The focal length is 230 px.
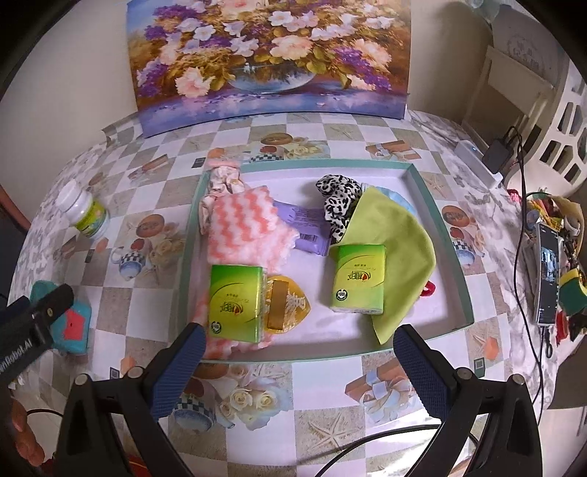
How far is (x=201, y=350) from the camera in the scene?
9.5cm

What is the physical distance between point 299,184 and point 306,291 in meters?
0.15

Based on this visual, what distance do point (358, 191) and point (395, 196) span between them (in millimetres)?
62

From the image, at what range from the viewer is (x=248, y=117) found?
0.38 meters

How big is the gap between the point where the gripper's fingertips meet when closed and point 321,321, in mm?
88

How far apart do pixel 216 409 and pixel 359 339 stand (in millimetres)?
156

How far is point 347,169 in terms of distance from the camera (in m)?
0.29

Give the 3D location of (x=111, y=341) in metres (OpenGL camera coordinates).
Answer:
(-0.233, -0.103, -0.196)

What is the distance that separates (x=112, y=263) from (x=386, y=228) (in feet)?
1.18

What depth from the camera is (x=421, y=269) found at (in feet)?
0.62

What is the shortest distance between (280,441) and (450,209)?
36.6cm

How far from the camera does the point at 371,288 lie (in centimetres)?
19.0

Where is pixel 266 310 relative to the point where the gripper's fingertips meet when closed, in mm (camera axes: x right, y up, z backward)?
(-28, -9, -64)

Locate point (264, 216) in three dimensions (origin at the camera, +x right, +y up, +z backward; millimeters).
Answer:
(-30, 38, -199)

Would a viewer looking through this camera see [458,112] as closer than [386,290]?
No

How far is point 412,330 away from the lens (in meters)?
0.09

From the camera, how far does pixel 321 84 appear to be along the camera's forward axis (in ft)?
1.12

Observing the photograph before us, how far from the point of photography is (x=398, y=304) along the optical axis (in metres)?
0.19

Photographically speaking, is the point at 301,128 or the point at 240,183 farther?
the point at 301,128

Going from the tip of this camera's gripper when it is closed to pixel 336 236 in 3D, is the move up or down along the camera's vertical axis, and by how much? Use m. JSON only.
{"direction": "up", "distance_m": 0.058}

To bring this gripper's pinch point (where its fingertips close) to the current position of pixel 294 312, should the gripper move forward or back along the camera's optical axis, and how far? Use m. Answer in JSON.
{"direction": "forward", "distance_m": 0.067}

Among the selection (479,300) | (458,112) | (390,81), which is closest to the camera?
(479,300)

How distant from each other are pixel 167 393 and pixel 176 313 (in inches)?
6.94

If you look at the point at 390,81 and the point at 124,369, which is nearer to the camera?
the point at 124,369

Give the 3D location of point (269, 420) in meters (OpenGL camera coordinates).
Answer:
(-0.026, -0.151, -0.169)

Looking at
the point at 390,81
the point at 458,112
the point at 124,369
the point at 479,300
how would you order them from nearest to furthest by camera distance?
the point at 124,369 < the point at 479,300 < the point at 390,81 < the point at 458,112

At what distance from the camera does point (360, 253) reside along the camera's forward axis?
0.21 metres
